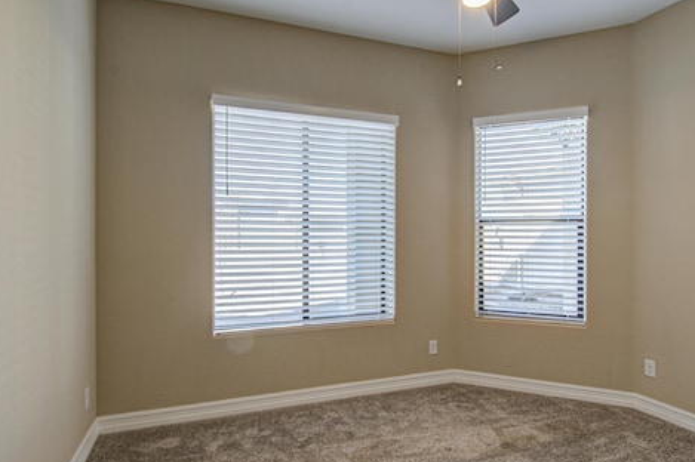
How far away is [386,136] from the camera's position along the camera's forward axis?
12.5 feet

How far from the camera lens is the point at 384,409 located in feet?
11.3

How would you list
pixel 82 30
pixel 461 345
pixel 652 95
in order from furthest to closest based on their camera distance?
pixel 461 345 → pixel 652 95 → pixel 82 30

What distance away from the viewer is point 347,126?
369 cm

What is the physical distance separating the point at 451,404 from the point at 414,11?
2.91 meters

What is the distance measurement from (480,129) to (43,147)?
3140mm

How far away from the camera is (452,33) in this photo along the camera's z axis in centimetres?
360

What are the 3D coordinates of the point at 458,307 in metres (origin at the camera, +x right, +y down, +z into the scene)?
(0.98, 0.66, 4.04)

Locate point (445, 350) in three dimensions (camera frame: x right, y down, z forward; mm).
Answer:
(855, 1032, 4029)

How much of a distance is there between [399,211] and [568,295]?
150 centimetres

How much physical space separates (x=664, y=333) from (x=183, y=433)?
335cm

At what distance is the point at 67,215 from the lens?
244cm

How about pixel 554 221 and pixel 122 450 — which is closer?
pixel 122 450

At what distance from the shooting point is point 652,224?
3.28 metres

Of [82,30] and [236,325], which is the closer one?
[82,30]

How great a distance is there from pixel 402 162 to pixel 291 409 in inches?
83.2

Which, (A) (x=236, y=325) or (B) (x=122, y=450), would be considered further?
(A) (x=236, y=325)

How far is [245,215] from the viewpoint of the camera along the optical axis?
3390mm

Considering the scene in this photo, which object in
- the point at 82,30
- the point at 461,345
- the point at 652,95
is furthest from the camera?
the point at 461,345

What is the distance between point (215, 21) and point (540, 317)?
3.35 metres

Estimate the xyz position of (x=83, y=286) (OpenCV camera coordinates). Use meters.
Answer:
(-1.51, 0.32, 2.76)

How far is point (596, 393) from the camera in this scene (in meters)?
3.53

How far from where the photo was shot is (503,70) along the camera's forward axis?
3825 millimetres
